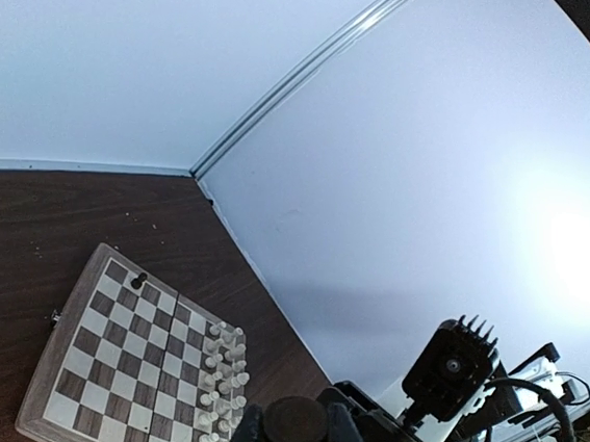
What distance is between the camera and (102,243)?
453 millimetres

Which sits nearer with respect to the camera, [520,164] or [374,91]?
[520,164]

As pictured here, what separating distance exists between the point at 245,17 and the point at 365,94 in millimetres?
323

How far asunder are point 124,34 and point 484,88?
0.675m

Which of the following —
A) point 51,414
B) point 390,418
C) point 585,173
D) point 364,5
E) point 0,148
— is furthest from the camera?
point 364,5

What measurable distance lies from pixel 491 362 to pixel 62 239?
512 mm

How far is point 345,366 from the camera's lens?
2.537 ft

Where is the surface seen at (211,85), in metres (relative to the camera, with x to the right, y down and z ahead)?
(-0.161, -0.265, 0.639)

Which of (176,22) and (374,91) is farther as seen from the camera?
(374,91)

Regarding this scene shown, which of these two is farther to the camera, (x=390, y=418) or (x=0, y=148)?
(x=0, y=148)

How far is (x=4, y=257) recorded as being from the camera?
1.083ft

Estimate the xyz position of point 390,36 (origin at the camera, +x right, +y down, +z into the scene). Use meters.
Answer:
(0.216, -0.419, 0.703)

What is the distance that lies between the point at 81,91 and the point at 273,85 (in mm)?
448

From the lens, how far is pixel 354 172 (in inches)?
29.61

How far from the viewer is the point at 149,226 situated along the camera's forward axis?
0.599 m

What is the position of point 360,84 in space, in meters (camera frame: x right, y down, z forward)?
(0.146, -0.305, 0.736)

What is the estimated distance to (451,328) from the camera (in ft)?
0.490

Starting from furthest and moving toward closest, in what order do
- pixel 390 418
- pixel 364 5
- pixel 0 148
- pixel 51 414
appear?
pixel 364 5
pixel 0 148
pixel 51 414
pixel 390 418

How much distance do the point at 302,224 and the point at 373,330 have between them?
291 millimetres

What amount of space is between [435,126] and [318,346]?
1.856ft

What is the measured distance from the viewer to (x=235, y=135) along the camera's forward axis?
0.836m

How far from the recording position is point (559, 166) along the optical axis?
0.578 meters

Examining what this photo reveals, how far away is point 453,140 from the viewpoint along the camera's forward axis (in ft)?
2.186
